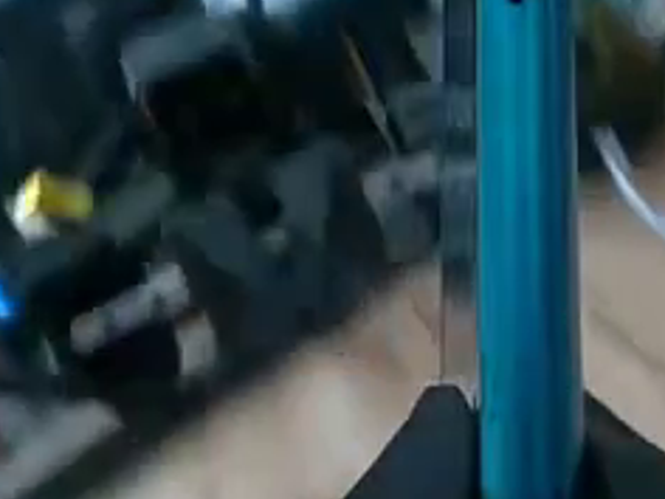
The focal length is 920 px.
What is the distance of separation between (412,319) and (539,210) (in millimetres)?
517

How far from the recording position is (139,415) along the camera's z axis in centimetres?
66.1

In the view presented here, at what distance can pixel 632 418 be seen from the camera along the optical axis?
369 mm

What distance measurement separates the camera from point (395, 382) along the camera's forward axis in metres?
0.533

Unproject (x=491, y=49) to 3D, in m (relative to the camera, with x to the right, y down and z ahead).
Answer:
(0.015, -0.018, 0.083)

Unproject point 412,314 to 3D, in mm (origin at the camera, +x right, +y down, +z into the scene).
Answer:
(54, 43, 601)

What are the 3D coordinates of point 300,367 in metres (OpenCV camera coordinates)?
(-0.021, 0.082, 0.638)

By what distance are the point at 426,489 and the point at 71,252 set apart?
0.982ft

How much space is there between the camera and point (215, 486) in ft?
1.851

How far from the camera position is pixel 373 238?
37.3cm

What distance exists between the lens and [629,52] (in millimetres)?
519

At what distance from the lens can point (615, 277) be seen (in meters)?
0.475

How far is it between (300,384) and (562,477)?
1.789 ft

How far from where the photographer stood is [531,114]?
0.080 metres

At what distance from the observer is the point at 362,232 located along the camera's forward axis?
371 mm
